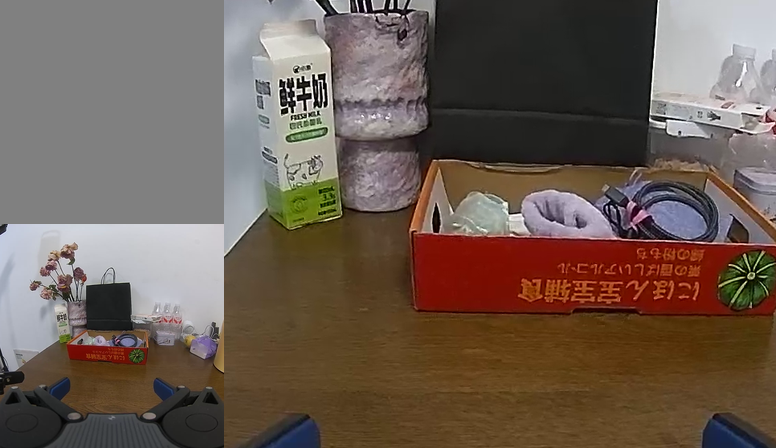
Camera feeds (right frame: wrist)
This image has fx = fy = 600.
In this image, the depth of the counter near (515, 379) is roughly 0.412 metres.
Checking the point at (413, 445) against the point at (650, 286), the one with less depth is the point at (413, 445).
Straight-line distance, the point at (650, 286) to the counter near (515, 379): 0.148 metres.
The point at (413, 445) and the point at (299, 358) sit about 0.132 metres from each other.
The distance from the camera to the point at (396, 166) comes out to 0.709 metres.
